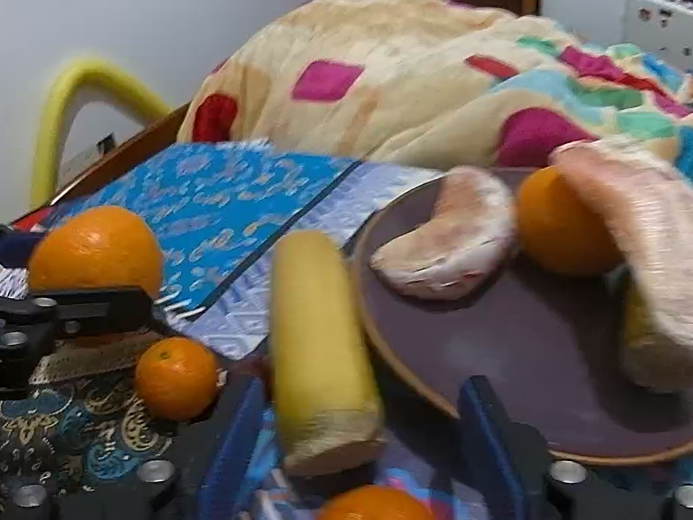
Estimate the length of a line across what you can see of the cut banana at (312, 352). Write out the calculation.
Physical size ≈ 3.4 cm
Edges: (269, 359), (365, 344)
Size in pixels = √((365 − 269)² + (359 − 344)²) = 97 px
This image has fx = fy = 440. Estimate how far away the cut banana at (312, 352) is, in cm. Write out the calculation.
Depth = focal length × physical size ÷ size in pixels = 440 × 3.4 ÷ 97 = 15.4 cm
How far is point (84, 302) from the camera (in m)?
0.137
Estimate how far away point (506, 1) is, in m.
2.042
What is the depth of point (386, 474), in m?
0.138
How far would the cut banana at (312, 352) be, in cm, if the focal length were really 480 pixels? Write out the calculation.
Depth = focal length × physical size ÷ size in pixels = 480 × 3.4 ÷ 97 = 16.8 cm
